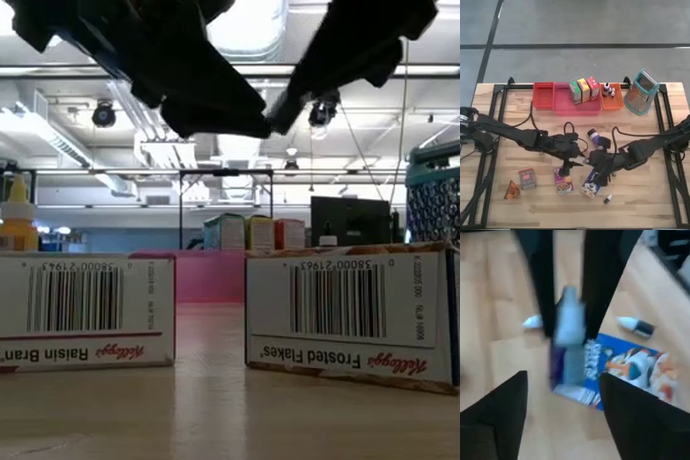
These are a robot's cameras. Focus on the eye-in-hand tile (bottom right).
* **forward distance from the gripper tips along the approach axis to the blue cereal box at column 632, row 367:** 0.102 m.
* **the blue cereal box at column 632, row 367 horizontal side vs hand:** Right.
